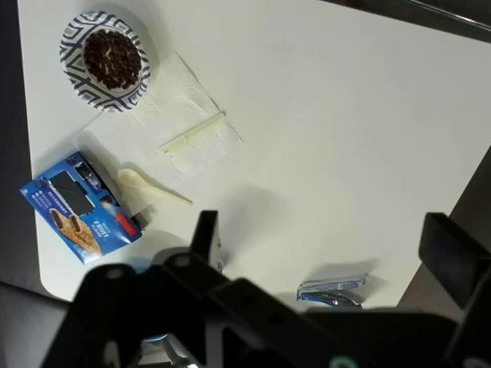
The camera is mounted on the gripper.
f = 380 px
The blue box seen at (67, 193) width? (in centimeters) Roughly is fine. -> roughly 20 centimeters
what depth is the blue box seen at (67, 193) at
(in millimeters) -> roughly 707 millimeters
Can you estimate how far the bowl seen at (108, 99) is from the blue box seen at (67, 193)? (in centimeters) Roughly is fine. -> roughly 22 centimeters
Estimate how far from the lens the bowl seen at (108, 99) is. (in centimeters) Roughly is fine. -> roughly 60 centimeters
